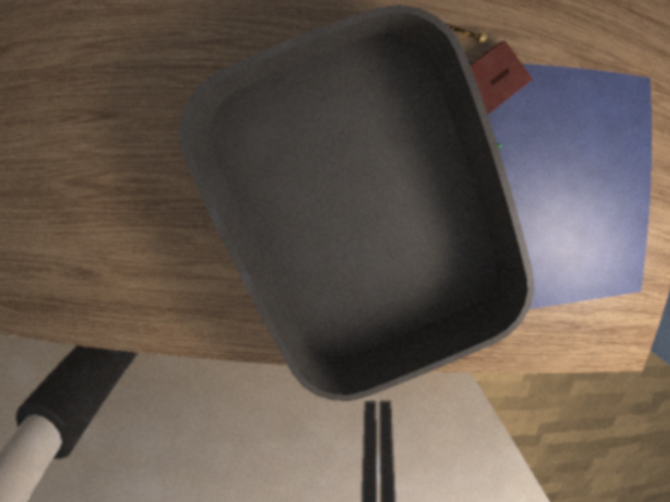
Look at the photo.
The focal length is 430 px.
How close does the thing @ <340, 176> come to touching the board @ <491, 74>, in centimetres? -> 0.9
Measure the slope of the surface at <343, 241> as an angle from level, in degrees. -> 0
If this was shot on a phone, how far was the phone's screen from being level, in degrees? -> 15
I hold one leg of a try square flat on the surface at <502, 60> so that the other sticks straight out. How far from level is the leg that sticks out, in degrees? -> 89
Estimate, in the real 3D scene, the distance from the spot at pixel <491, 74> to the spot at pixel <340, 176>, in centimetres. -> 16.9
